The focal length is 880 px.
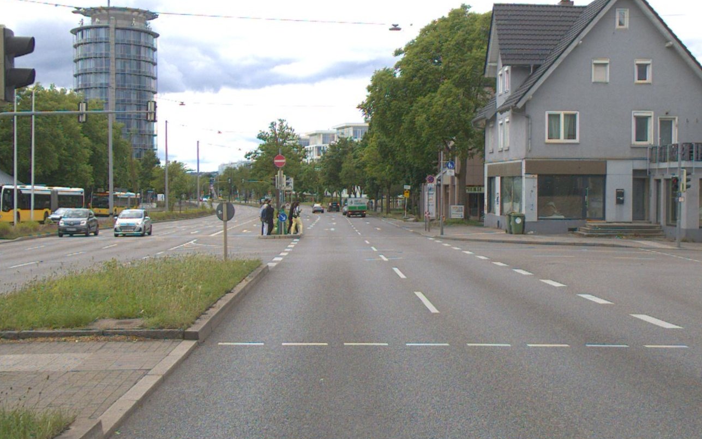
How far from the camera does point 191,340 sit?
9.70 m

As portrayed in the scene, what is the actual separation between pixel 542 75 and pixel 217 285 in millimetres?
32397

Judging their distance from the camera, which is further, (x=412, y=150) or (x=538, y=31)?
(x=412, y=150)

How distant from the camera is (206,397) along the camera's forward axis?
23.6 ft

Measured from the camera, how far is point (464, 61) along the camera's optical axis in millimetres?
59933

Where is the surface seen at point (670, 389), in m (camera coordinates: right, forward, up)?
(2.77, 7.64, -1.40)

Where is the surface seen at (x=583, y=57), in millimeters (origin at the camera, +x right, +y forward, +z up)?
(11604, 43626, 7709)

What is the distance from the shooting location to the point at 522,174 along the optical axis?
4443 cm

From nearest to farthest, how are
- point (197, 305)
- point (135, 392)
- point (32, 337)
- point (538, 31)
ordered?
1. point (135, 392)
2. point (32, 337)
3. point (197, 305)
4. point (538, 31)

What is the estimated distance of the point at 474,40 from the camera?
2381 inches

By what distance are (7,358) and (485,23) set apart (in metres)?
55.7

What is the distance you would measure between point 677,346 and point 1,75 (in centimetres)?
758

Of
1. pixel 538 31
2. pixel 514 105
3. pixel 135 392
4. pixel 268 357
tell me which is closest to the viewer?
pixel 135 392

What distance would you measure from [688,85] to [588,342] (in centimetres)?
3723

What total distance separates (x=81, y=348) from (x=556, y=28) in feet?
139

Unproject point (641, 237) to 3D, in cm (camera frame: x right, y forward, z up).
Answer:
(1361, 4119, -82)

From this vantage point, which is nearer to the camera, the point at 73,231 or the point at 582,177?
the point at 582,177

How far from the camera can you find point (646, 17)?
43.6 metres

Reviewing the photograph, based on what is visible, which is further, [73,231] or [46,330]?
[73,231]

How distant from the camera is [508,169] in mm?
48123

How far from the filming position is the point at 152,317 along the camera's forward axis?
1058 cm

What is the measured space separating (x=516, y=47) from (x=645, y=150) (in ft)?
28.3

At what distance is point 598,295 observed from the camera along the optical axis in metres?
15.8
